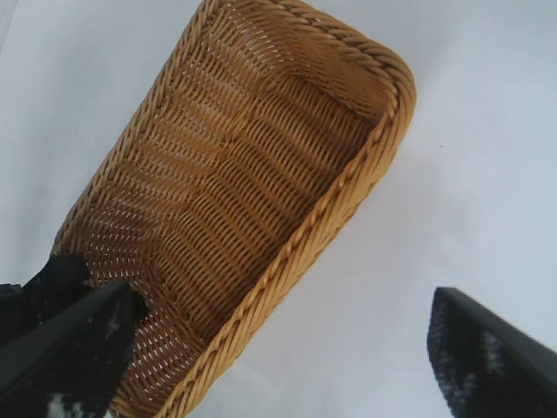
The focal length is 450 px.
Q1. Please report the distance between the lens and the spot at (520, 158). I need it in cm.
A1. Around 26.9cm.

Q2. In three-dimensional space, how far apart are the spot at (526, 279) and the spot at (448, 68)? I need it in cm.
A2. Best guess: 14.5cm.

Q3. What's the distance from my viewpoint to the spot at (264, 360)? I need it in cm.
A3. Estimated at 33.8cm.

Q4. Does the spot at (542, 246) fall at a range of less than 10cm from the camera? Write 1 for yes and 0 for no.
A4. 0

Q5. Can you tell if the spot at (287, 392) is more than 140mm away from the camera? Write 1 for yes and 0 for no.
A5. 1

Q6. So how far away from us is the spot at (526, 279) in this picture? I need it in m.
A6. 0.255m from the camera.

